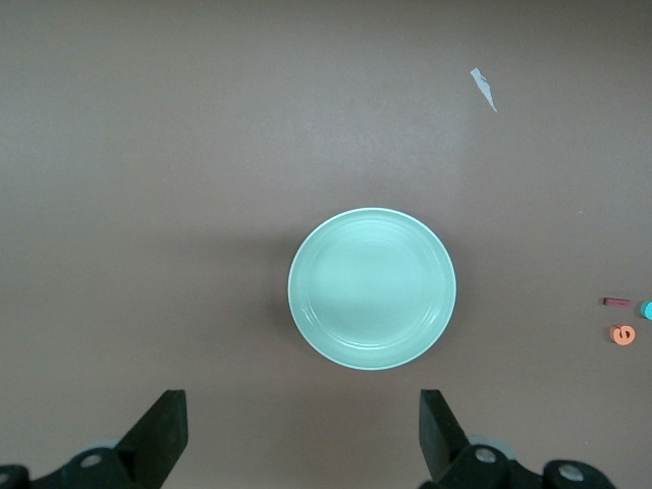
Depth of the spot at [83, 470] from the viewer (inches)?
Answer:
It's about 3.9 in away.
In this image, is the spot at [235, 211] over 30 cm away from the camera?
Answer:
yes
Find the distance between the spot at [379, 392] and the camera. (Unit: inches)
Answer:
I'd estimate 20.0 in.
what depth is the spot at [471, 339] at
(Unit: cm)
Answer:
I'd say 49.4 cm.
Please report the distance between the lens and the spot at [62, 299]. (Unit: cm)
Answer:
The camera is 49.8 cm from the spot at [62, 299].
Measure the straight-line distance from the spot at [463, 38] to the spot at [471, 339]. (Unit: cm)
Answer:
They're about 35.7 cm apart.
